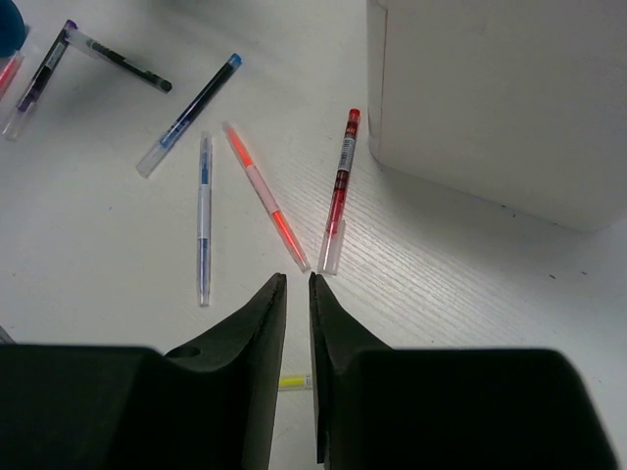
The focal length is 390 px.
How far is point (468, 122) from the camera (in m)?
0.219
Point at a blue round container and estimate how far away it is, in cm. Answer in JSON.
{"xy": [18, 38], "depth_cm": 40.4}
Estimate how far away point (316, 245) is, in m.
0.305
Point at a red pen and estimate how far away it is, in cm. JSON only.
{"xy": [334, 234], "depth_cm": 30.1}
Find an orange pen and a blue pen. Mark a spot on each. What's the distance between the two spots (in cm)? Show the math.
Orange pen: pixel (262, 190), depth ≈ 31.8 cm
Blue pen: pixel (168, 139), depth ≈ 34.6 cm
Gap across the image ≈ 10.2 cm
Depth gap = 34.6 − 31.8 = 2.8 cm
Distance = √(gap across the image² + depth gap²) = √(10.2² + 2.8²) = 10.6 cm
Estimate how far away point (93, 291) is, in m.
0.322
